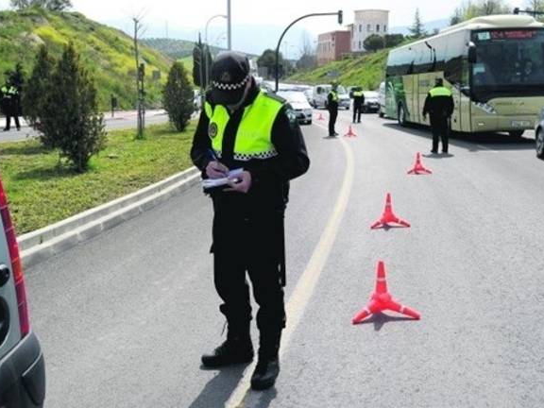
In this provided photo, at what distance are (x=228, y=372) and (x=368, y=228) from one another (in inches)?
184

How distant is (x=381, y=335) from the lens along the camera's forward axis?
194 inches

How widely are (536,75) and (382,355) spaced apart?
17.4 m

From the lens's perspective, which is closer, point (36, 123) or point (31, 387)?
point (31, 387)

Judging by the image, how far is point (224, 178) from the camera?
3.86 metres

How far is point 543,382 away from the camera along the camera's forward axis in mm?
4058

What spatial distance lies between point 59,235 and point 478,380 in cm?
549

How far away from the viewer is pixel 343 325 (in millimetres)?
5152

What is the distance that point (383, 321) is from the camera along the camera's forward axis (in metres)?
5.21

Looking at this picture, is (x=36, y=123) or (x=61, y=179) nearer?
(x=61, y=179)

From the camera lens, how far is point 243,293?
4.24 metres

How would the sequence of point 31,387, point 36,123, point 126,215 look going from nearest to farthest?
point 31,387 → point 126,215 → point 36,123

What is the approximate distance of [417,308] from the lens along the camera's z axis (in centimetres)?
550

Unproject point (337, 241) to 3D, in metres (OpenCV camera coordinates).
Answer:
(0.76, 0.43, 8.02)

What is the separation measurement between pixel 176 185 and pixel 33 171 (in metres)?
3.27

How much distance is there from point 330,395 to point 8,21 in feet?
197

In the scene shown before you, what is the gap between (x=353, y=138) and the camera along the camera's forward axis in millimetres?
23936

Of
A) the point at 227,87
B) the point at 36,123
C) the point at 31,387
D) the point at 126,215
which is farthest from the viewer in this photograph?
the point at 36,123

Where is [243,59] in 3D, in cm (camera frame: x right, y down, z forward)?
(-16, -81, 392)

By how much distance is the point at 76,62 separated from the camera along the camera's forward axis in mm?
14318

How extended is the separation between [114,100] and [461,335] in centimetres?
4791

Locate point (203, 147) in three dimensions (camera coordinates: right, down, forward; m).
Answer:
(-0.41, -0.34, 4.25)
